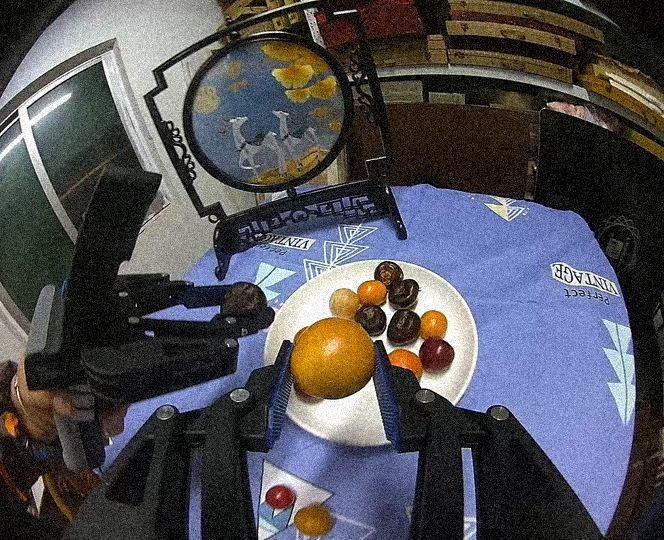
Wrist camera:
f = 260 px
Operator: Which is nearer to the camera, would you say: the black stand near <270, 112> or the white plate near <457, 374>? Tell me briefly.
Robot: The white plate is closer to the camera.
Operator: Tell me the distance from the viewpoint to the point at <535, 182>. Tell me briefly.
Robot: About 740 mm.
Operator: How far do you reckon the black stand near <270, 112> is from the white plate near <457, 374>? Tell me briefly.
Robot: Roughly 467 mm in a straight line.
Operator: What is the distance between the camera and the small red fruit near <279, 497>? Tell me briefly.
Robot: It's about 184 mm away.
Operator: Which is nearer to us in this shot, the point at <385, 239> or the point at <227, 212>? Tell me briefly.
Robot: The point at <385, 239> is closer to the camera.
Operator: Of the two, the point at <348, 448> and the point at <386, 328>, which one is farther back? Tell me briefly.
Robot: The point at <386, 328> lies farther out.
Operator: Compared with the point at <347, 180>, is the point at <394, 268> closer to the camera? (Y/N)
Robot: Y
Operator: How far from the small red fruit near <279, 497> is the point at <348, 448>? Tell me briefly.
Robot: Roughly 92 mm.
